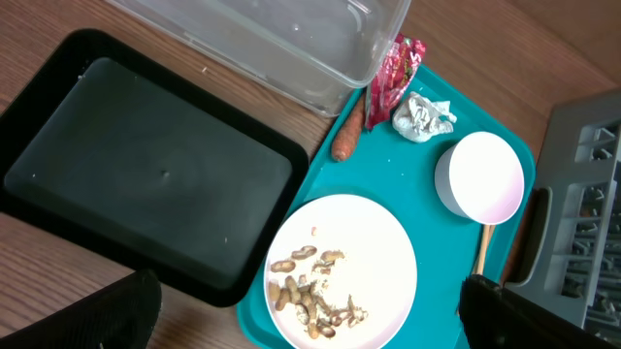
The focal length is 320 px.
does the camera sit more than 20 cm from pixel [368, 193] Yes.
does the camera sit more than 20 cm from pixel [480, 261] Yes.
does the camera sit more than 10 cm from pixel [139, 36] Yes.
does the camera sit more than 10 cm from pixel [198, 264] Yes.
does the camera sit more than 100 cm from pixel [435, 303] No.
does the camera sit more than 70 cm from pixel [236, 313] No.
